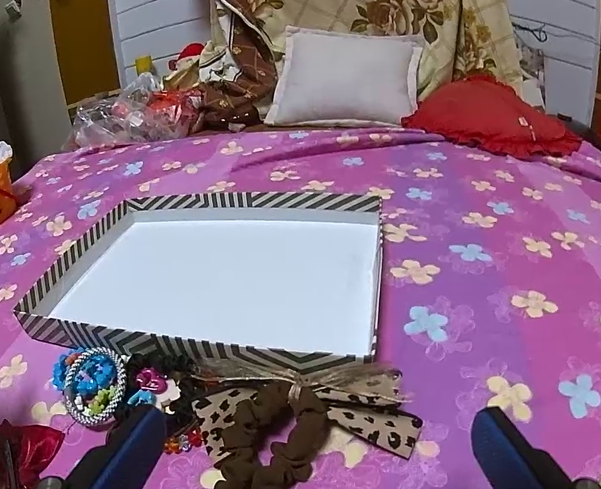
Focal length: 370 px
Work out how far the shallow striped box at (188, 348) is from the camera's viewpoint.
Approx. 23.0 centimeters
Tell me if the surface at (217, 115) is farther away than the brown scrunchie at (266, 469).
Yes
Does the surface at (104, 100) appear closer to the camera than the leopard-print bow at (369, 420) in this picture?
No
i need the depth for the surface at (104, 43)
Approx. 118.2 centimeters
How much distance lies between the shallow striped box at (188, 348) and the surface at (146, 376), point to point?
Approx. 4.2 centimeters
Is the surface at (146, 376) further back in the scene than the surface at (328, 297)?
No
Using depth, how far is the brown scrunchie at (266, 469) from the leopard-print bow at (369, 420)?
Approx. 6.6 centimeters
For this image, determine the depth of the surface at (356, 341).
Approx. 26.0 centimeters
